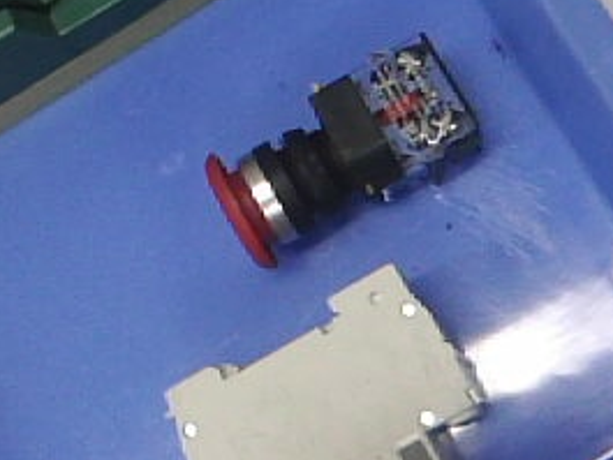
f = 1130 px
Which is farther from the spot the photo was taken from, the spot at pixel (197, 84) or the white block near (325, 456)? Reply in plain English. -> The more distant is the spot at pixel (197, 84).
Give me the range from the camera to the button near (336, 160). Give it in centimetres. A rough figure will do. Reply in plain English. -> Close to 32 cm.
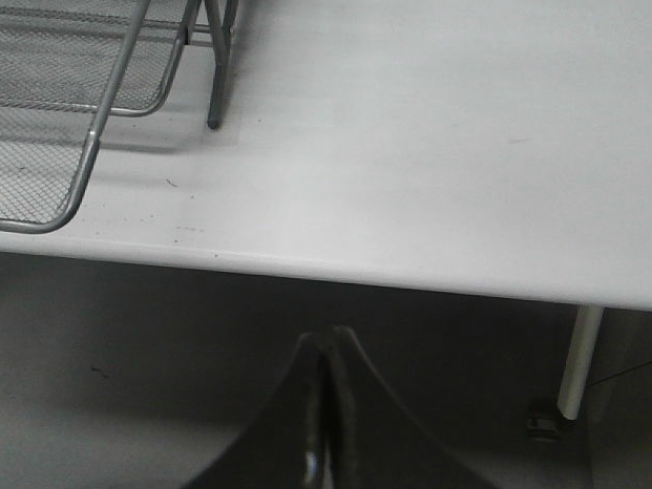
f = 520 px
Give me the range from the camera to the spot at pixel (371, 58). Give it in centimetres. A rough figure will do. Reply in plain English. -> Close to 45 cm.
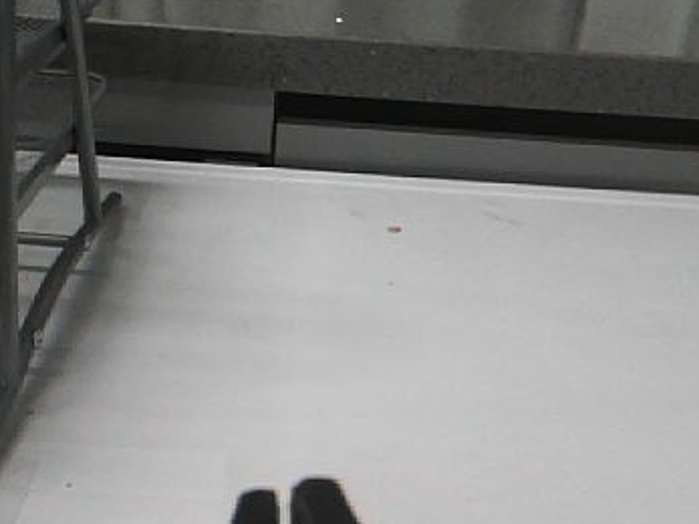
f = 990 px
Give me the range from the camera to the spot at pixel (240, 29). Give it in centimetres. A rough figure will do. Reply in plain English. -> Close to 65 cm.
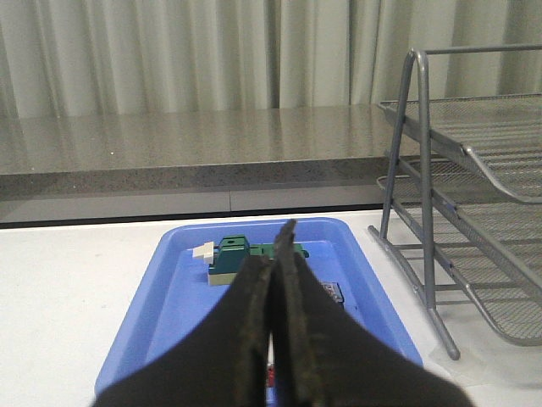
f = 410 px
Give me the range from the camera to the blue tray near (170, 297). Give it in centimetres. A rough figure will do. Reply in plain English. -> Close to 49 cm.
